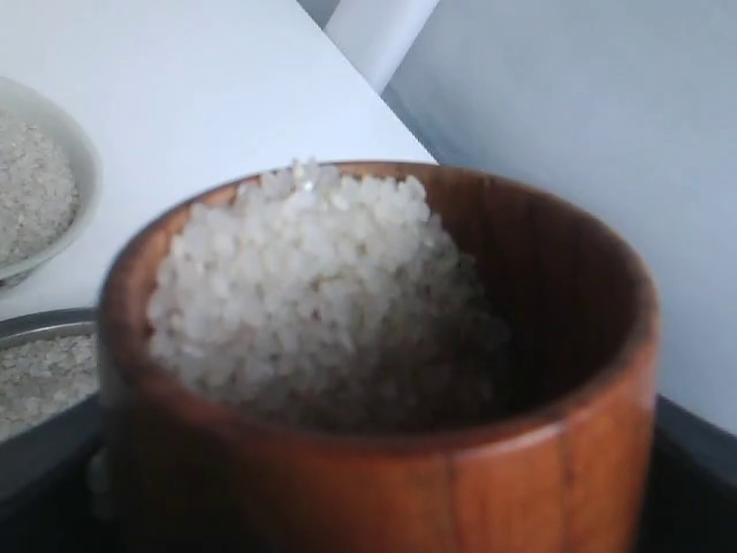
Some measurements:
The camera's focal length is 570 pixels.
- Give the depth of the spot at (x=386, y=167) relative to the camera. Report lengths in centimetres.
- 11.0 cm
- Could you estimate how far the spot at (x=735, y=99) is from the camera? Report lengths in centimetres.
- 38.0 cm
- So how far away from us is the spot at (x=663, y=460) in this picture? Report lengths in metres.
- 0.076 m
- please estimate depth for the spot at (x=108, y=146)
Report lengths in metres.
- 0.339 m
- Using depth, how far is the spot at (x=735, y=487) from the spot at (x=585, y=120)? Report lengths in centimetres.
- 42.8 cm
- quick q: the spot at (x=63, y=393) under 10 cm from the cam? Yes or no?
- no
